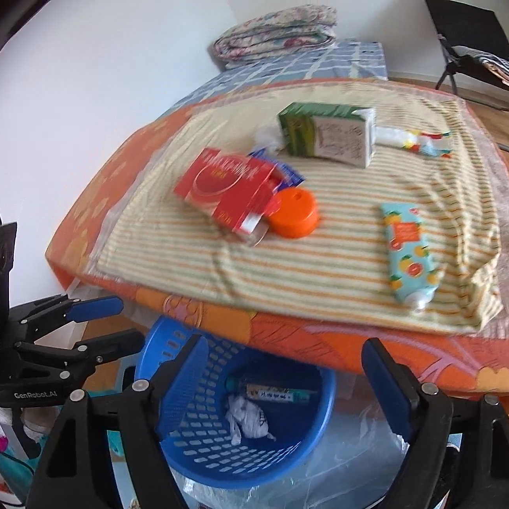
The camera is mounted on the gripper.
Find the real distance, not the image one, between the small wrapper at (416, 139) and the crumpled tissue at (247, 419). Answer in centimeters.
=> Approx. 52 cm.
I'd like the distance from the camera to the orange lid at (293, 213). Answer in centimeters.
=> Approx. 21 cm.
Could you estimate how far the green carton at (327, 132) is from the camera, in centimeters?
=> Approx. 24 cm.
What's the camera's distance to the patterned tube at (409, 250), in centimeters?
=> Approx. 18 cm.
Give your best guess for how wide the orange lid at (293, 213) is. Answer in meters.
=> Approx. 0.05 m.
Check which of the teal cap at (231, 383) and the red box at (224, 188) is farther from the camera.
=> The teal cap.
